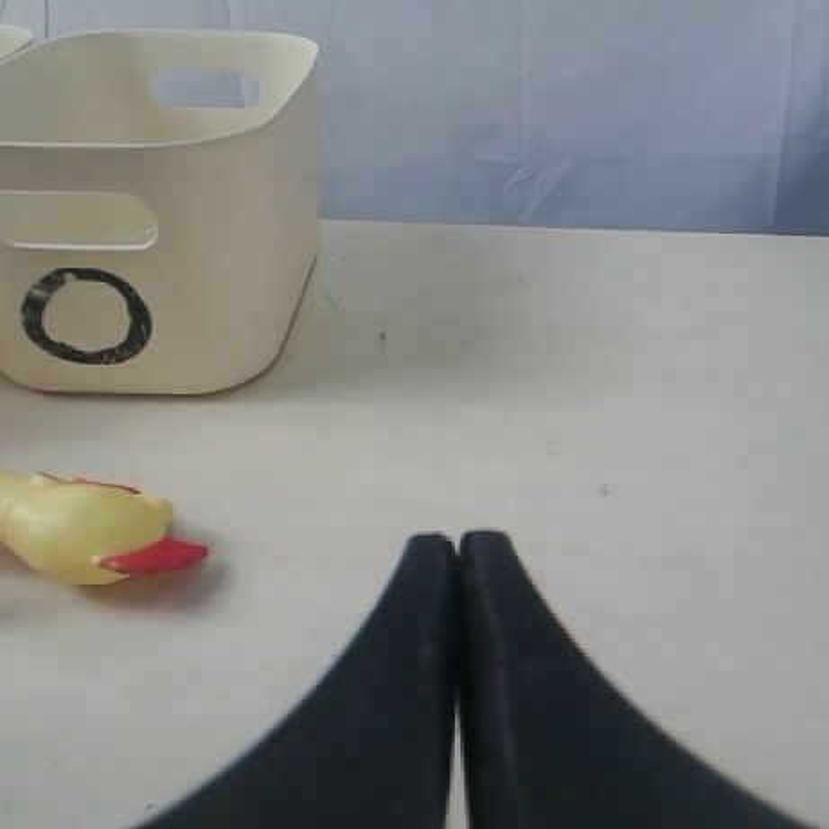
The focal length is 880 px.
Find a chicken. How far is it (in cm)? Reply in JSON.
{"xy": [83, 533], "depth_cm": 34.8}
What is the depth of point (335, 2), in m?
0.726
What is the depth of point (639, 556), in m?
0.387
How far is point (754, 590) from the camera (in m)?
0.372
